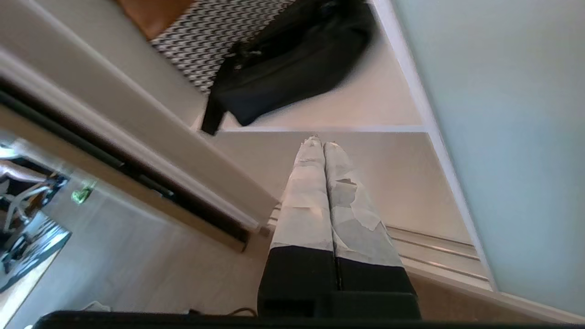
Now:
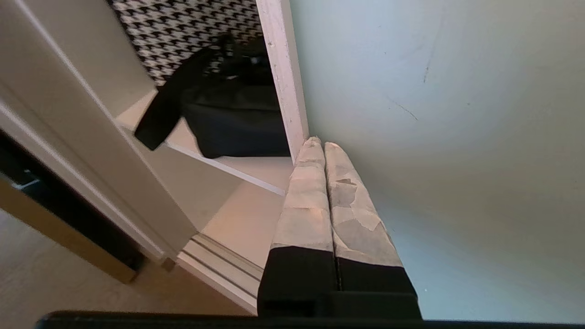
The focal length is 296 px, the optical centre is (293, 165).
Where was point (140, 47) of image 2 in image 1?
[188, 74]
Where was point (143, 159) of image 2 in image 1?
[218, 151]
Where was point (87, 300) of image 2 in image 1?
[218, 270]
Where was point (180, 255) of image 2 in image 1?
[269, 221]
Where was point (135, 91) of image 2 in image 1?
[197, 105]
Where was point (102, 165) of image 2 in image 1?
[193, 161]
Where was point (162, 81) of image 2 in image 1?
[209, 91]
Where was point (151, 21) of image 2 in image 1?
[189, 54]
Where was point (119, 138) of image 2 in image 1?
[198, 140]
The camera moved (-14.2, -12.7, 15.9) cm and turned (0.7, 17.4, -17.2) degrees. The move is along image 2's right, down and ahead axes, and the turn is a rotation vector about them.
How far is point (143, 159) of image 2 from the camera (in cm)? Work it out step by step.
Match in image 1: (218, 151)
Lens distortion: small
Without the rotation = (218, 151) rotated by (-0.7, -17.4, 17.2) degrees = (121, 114)
Parallax in y = 114 - 159 = -45 px
Pixels from centre = 114 - 165 = -51 px
Depth = (focal length × move down - pixels from centre × move ahead) / parallax = (296 × (-12.7) - (-51) × 15.9) / (-45) = (-3759.2 - (-810.9)) / (-45) = -2948.3 / (-45) = 65.5 cm
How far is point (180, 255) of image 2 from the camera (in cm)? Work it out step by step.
Match in image 1: (269, 221)
Lens distortion: small
Without the rotation = (269, 221) rotated by (-0.7, -17.4, 17.2) degrees = (156, 205)
Parallax in y = 205 - 255 = -50 px
Pixels from centre = 205 - 165 = 40 px
Depth = (focal length × move down - pixels from centre × move ahead) / parallax = (296 × (-12.7) - 40 × 15.9) / (-50) = (-3759.2 - 636) / (-50) = -4395.2 / (-50) = 87.9 cm
